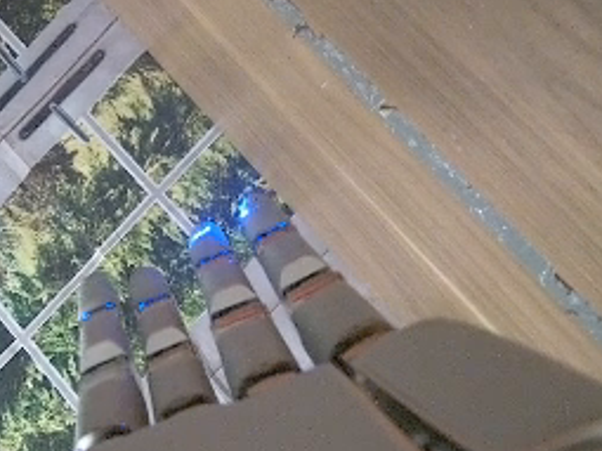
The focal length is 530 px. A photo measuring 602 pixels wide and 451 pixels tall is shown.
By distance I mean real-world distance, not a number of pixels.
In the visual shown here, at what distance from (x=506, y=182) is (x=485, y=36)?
7.0cm

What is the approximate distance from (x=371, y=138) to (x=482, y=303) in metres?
0.121

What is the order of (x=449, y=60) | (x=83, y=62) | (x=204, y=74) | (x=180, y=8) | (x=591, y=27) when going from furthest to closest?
(x=83, y=62) → (x=204, y=74) → (x=180, y=8) → (x=449, y=60) → (x=591, y=27)

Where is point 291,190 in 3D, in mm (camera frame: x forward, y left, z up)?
(509, 13, 29)

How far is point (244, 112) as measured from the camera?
45.8cm

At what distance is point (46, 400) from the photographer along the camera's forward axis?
0.475 m

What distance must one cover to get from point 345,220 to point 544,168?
221mm

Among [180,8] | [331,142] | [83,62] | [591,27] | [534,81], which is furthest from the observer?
[83,62]

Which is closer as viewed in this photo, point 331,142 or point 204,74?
point 331,142

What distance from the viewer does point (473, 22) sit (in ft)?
0.706

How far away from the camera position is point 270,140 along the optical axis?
1.508 feet

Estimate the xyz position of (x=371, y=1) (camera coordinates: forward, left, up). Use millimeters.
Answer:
(246, -26, 85)

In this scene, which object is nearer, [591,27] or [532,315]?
[591,27]

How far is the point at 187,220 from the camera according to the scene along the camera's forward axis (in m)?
0.535

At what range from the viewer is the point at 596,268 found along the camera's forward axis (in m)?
0.259

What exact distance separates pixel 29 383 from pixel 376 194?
0.371m

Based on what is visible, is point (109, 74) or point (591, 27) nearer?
point (591, 27)

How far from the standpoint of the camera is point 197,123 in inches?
21.96

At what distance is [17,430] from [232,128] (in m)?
0.349

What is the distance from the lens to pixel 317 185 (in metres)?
0.445

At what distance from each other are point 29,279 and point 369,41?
0.406 m

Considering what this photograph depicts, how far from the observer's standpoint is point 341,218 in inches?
17.93

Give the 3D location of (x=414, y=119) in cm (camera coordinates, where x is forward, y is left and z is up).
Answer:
(28.2, -5.0, 4.5)
